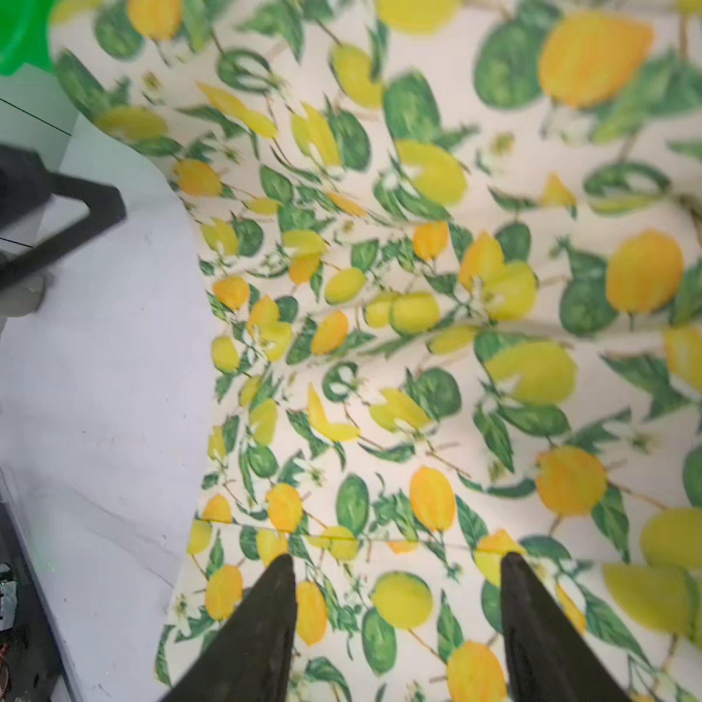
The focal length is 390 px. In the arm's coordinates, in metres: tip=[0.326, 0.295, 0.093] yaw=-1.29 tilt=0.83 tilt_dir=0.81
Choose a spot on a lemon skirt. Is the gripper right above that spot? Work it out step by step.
Lemon skirt: at (585, 261)
Where the gripper would land: (473, 525)
Gap right in the picture ≈ 0.048 m
Gap up in the picture ≈ 0.086 m
Picture right, in the arm's axes = (cos(yaw), sin(yaw)) = (cos(-1.29), sin(-1.29)) = (0.277, -0.961)
Picture up, in the arm's axes = (-sin(yaw), cos(yaw)) = (0.961, 0.277)
Move = gap right × picture right + gap up × picture up = 0.048 × (0.277, -0.961) + 0.086 × (0.961, 0.277) = (0.096, -0.022) m
Goal = tip + move = (0.326, 0.295) + (0.096, -0.022) = (0.422, 0.273) m
Length of the move = √(0.096² + (-0.022)²) = 0.098 m
Lined up (within 0.02 m)? 0.098 ≥ 0.02, so no
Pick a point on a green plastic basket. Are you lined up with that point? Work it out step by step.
Green plastic basket: at (23, 47)
Where the gripper would land: (473, 525)
Gap right in the picture ≈ -0.275 m
Gap up in the picture ≈ 0.278 m
Picture right, in the arm's axes = (cos(yaw), sin(yaw)) = (cos(-1.29), sin(-1.29)) = (0.277, -0.961)
Picture up, in the arm's axes = (-sin(yaw), cos(yaw)) = (0.961, 0.277)
Move = gap right × picture right + gap up × picture up = -0.275 × (0.277, -0.961) + 0.278 × (0.961, 0.277) = (0.191, 0.341) m
Goal = tip + move = (0.326, 0.295) + (0.191, 0.341) = (0.517, 0.636) m
Length of the move = √(0.191² + 0.341²) = 0.391 m
Lined up (within 0.02 m)? 0.391 ≥ 0.02, so no
